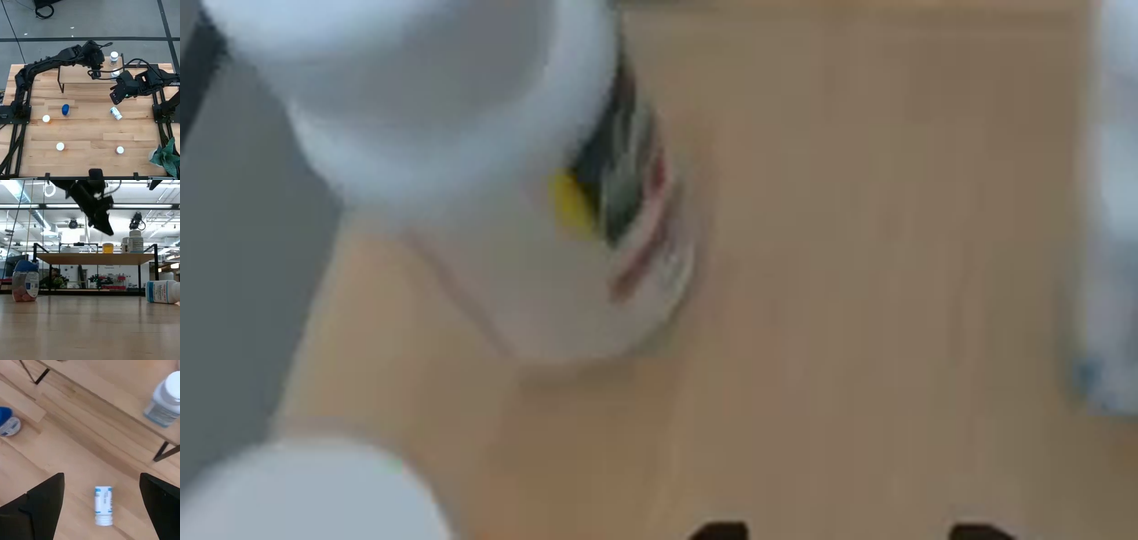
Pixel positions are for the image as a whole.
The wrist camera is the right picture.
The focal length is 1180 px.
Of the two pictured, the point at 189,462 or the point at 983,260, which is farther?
the point at 189,462

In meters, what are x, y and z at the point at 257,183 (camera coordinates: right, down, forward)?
(-0.505, -0.105, 1.565)

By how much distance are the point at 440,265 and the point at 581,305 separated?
0.03 meters

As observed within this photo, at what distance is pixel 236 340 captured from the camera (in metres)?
1.46

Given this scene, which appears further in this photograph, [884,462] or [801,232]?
[801,232]

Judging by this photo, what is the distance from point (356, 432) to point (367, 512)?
0.279 ft

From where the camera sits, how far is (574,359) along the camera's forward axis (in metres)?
0.21

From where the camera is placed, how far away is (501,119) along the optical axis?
0.16m

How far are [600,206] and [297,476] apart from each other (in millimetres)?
61

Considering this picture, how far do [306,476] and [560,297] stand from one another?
60mm

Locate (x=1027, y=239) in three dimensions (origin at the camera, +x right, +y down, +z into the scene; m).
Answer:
(0.066, -0.006, 0.209)

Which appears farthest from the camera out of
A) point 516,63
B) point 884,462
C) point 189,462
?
point 189,462

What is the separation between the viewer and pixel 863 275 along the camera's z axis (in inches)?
8.43

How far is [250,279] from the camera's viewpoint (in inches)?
58.69

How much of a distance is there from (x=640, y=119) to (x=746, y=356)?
51mm

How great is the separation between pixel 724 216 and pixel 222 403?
1.31m

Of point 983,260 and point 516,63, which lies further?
point 983,260

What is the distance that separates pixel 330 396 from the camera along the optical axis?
229 millimetres

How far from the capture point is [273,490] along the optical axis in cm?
14.6

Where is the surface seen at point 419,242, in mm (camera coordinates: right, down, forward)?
(-35, -4, 181)

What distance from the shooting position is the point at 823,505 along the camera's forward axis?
0.20 meters

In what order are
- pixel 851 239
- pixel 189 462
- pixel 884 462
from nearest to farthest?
pixel 884 462 < pixel 851 239 < pixel 189 462

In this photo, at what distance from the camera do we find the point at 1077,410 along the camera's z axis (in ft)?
0.63
